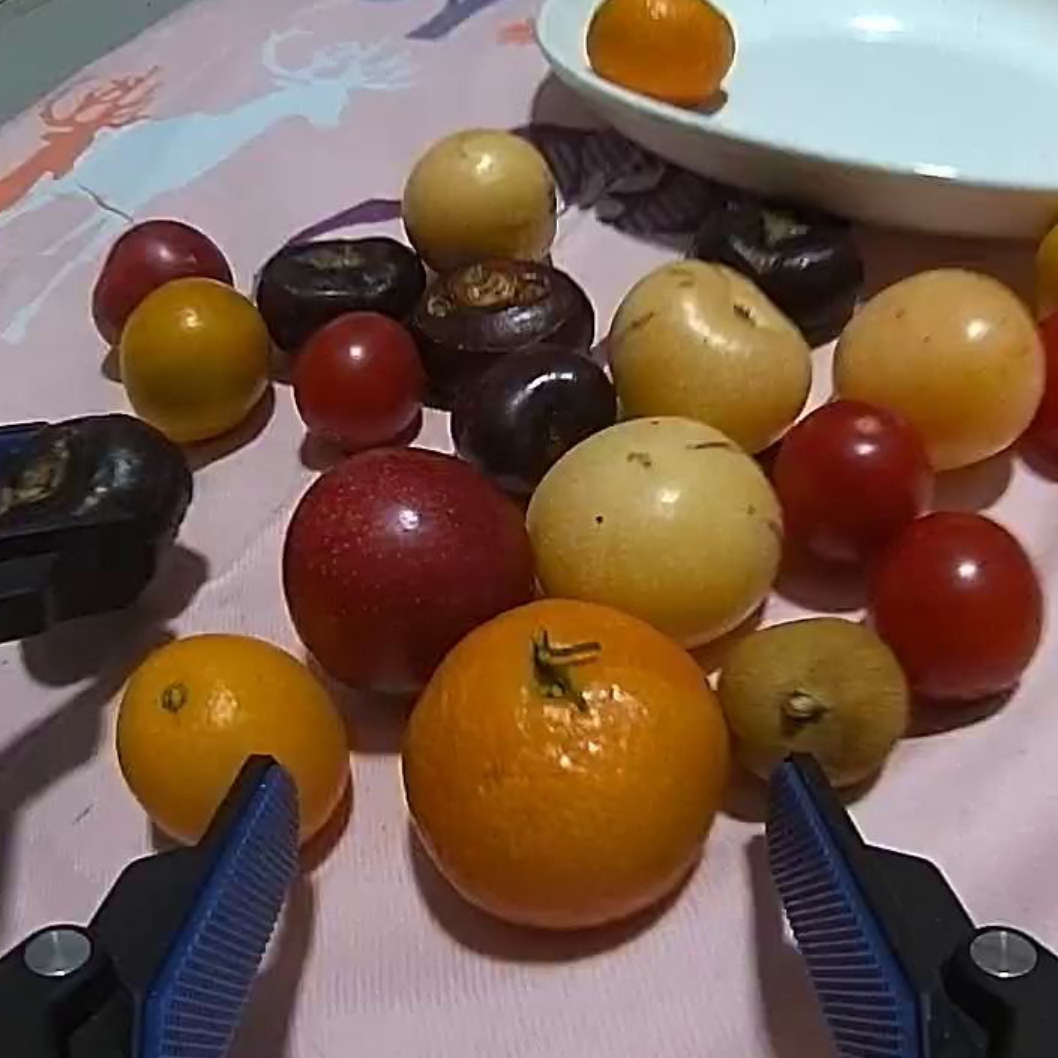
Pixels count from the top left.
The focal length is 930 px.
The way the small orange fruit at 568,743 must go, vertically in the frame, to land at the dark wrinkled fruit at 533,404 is up.
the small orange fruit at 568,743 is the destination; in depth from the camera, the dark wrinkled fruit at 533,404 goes closer
